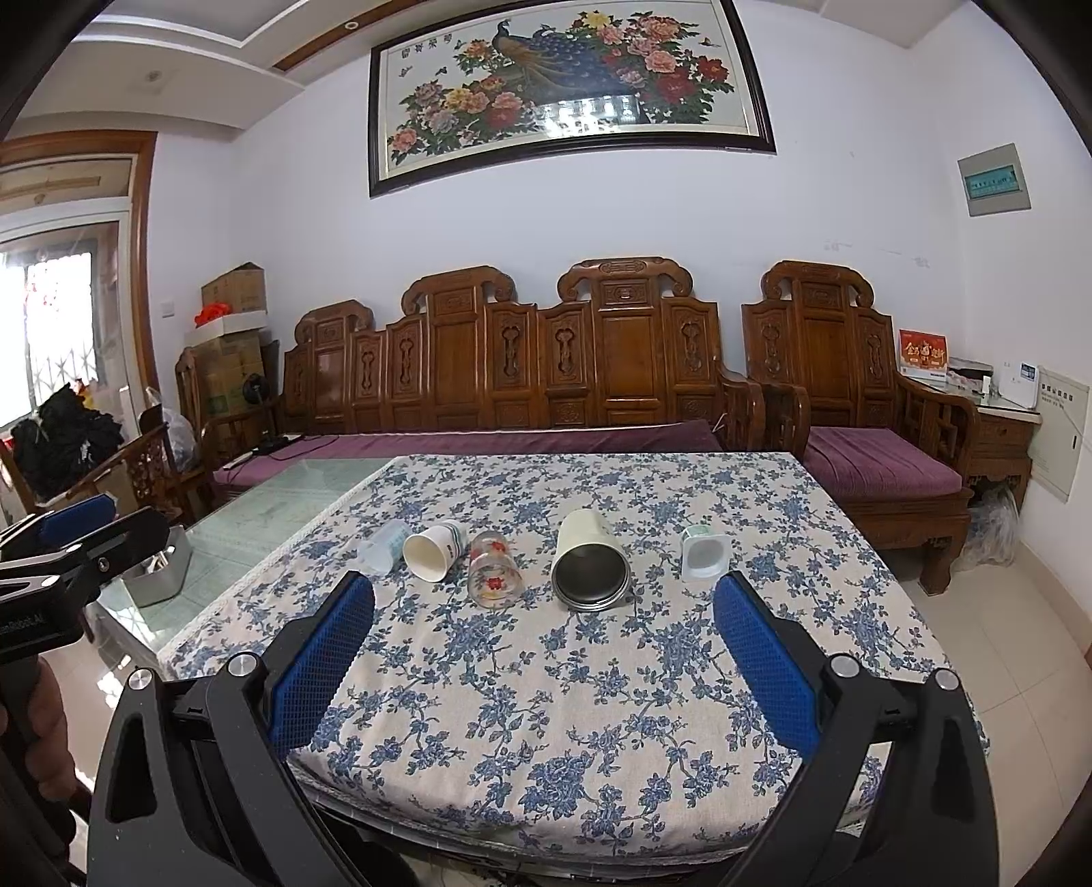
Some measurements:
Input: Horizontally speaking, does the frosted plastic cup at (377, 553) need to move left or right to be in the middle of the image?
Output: Right
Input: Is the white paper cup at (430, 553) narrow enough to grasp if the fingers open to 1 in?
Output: No
